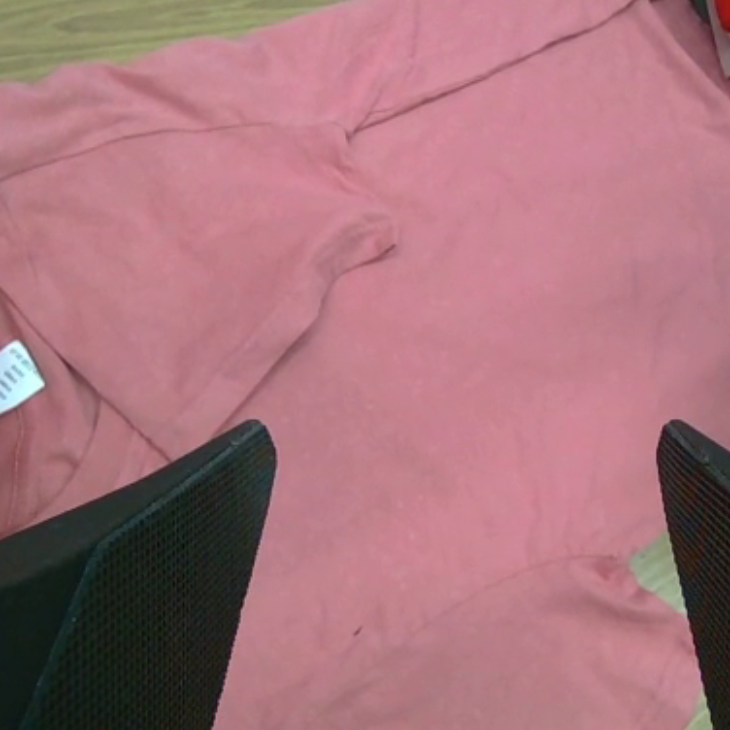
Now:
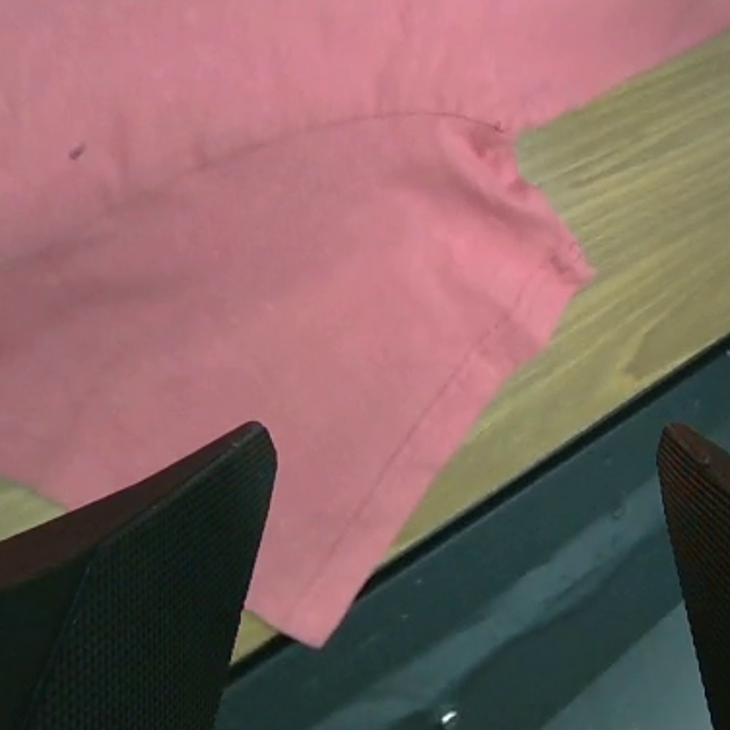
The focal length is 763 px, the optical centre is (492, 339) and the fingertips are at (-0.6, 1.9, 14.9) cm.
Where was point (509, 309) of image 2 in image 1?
[655, 691]
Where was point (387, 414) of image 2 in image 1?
out of view
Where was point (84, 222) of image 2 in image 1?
[363, 673]
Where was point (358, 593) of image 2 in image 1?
out of view
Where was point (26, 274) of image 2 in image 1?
[334, 712]
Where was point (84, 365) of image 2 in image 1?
out of view
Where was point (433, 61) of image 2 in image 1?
[560, 525]
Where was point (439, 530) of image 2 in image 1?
out of view
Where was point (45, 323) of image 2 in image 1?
out of view
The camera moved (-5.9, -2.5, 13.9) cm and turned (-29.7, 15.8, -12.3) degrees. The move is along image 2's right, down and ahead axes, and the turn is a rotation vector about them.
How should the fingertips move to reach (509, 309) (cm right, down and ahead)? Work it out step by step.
In image 1: (655, 691)
Lens distortion: small
With the camera's turn undone = (655, 691) rotated by (29.7, -15.8, 12.3) degrees = (404, 274)
Disparity in x = 404 - 509 = -105 px
Pixels from centre = 404 - 492 = -88 px
Depth = (focal length * move right - pixels from centre * move ahead) / disparity = (763 * (-5.9) - (-88) * 13.9) / (-105) = (-4501.7 - (-1223.2)) / (-105) = -3278.5 / (-105) = 31.2 cm
Right of the camera = (x - centre x) * depth / focal length = (509 - 492) * 31.2 / 763 = 0.7 cm
Down from the camera = (y - centre y) * depth / focal length = (309 - 339) * 31.2 / 763 = -1.2 cm
From the fingertips = (right, down, depth) - fingertips = (0.7, -1.2, 31.2) - (-0.6, 1.9, 14.9) = (1.3, -3.1, 16.3) cm
Is that point where the fingertips would close? no
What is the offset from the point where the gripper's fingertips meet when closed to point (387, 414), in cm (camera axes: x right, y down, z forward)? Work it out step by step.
In image 1: out of view, so can't triangulate
Depth ≈ 29.0 cm
Right of the camera = (x - centre x) * depth / focal length = (387 - 492) * 29.0 / 763 = -4.0 cm
Down from the camera = (y - centre y) * depth / focal length = (414 - 339) * 29.0 / 763 = 2.9 cm
From the fingertips = (right, down, depth) - fingertips = (-4.0, 2.9, 29.0) - (-0.6, 1.9, 14.9) = (-3.4, 1.0, 14.1) cm
Is that point where the fingertips would close? no
